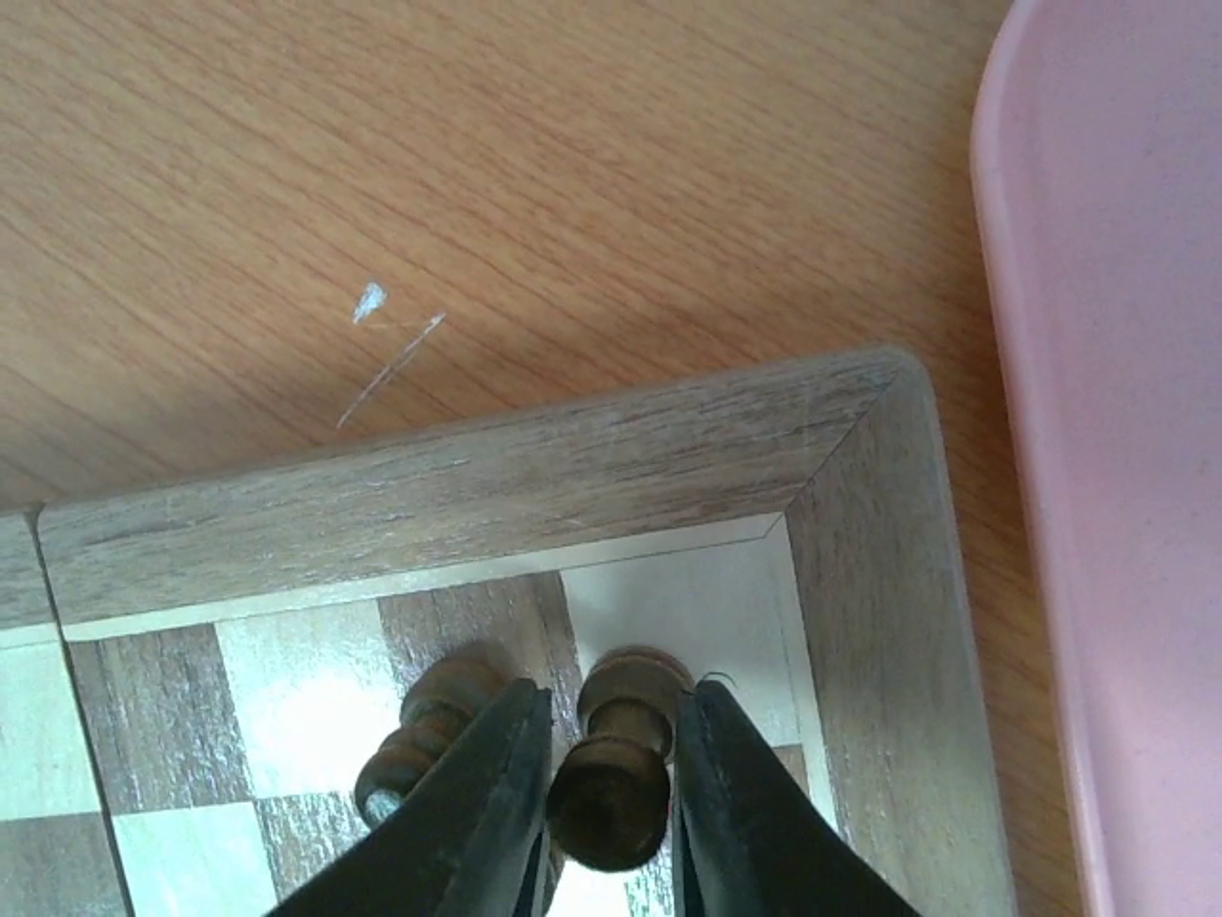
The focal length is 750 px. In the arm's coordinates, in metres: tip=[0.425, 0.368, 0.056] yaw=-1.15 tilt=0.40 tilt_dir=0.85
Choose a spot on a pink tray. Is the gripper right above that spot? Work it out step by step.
Pink tray: at (1096, 142)
Spot straight below the gripper: (620, 722)
Offset right in the picture ≈ 0.066 m
Offset up in the picture ≈ 0.079 m
Picture right, in the arm's axes = (cos(yaw), sin(yaw)) = (cos(-1.15), sin(-1.15)) = (0.408, -0.913)
Picture up, in the arm's axes = (-sin(yaw), cos(yaw)) = (0.913, 0.408)
Move = offset right * picture right + offset up * picture up = 0.066 * (0.408, -0.913) + 0.079 * (0.913, 0.408) = (0.099, -0.028) m
Goal = tip + move = (0.425, 0.368) + (0.099, -0.028) = (0.524, 0.340) m
Distance to move = sqrt(0.099^2 + (-0.028)^2) = 0.103 m
Lined up (within 0.02 m)? 0.103 >= 0.02, so no
